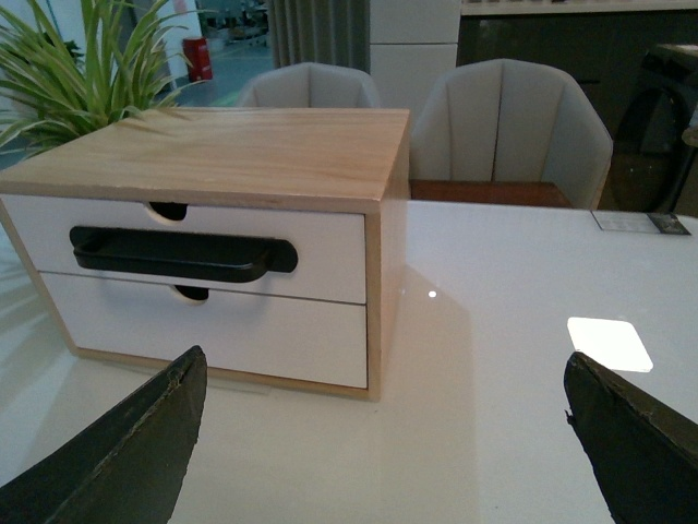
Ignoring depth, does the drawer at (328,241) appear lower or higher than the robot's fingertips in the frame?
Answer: higher
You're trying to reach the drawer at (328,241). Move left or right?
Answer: left
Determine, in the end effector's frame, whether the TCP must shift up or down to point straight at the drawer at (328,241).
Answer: down
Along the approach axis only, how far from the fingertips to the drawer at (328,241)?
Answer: about 21.5 cm
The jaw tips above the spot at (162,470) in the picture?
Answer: yes
